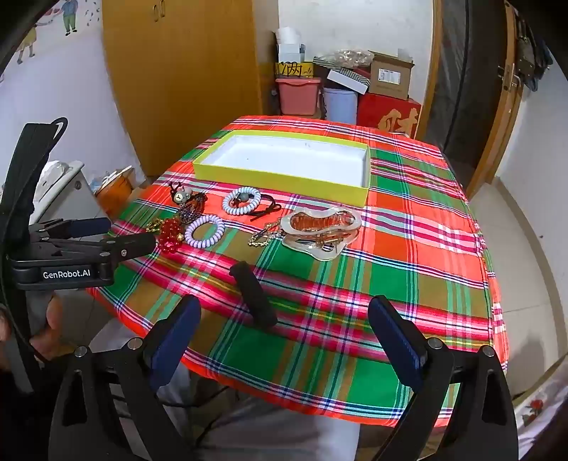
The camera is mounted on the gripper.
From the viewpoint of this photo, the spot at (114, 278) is 22.3 centimetres away.
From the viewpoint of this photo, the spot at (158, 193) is 33.6 centimetres away.
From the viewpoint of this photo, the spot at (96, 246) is 10.2 centimetres away.
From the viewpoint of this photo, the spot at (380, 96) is 94.0 centimetres away.
